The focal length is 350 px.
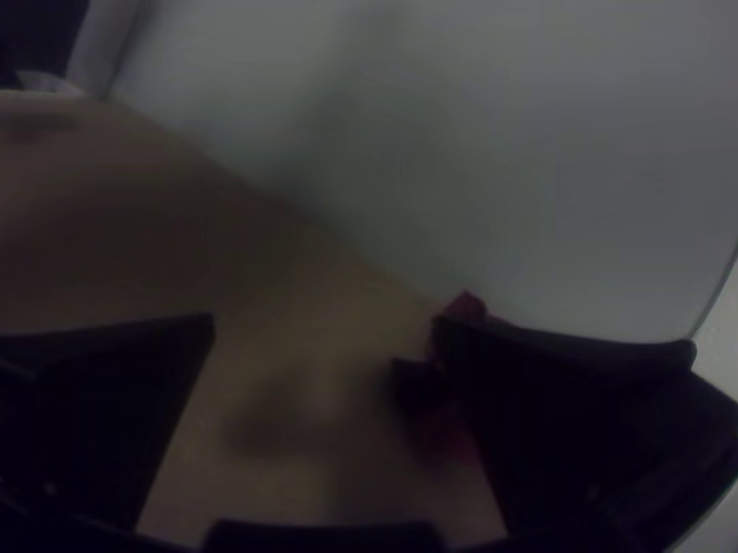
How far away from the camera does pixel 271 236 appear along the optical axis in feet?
1.606

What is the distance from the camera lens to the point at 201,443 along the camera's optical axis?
0.185 m

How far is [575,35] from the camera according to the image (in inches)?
18.53

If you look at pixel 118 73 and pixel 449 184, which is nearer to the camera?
pixel 449 184

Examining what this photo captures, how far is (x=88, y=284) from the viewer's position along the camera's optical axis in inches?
8.92

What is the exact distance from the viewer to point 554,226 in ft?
1.954

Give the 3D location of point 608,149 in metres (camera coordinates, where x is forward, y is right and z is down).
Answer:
(0.519, 0.461, -0.218)

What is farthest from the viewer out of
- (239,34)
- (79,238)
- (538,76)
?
(239,34)

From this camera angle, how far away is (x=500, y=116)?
57.0 cm

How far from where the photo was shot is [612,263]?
57.3 cm

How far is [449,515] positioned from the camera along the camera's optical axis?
22.3 cm

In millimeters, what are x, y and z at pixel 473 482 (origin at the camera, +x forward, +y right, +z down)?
(264, 96, 184)

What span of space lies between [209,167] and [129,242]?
1.173ft

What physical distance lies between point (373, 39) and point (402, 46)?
0.208ft

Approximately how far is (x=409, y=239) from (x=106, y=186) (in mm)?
539

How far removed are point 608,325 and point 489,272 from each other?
294mm

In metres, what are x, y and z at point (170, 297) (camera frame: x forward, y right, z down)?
(0.277, -0.174, 0.023)

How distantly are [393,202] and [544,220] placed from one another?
300 mm

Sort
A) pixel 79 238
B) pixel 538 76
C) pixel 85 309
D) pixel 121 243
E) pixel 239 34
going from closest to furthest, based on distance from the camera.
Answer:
pixel 85 309 → pixel 79 238 → pixel 121 243 → pixel 538 76 → pixel 239 34

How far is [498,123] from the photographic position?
57.6 centimetres

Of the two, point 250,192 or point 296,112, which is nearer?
point 250,192

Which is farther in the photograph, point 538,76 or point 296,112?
point 296,112

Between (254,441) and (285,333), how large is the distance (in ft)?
0.428
